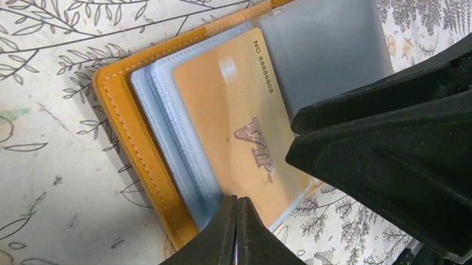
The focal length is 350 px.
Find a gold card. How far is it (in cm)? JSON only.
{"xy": [225, 79], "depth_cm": 14.4}
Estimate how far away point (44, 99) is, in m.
0.11
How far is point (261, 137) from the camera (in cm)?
16.1
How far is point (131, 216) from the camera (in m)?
0.13
